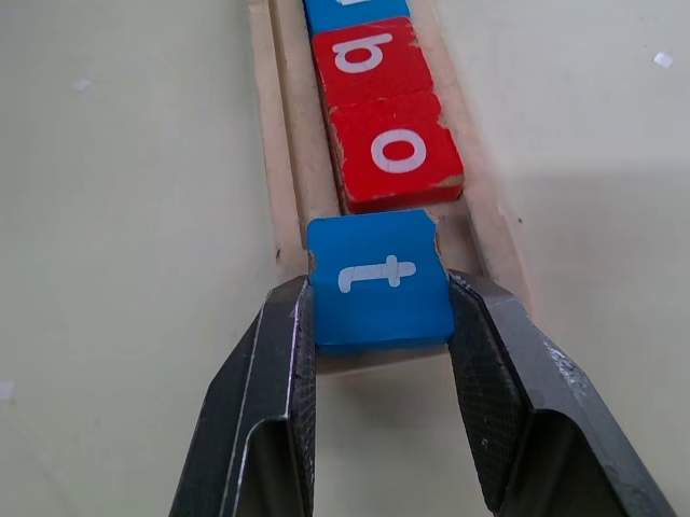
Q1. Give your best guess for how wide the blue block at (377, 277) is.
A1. 1.2 in

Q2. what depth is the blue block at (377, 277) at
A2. 3.7 in

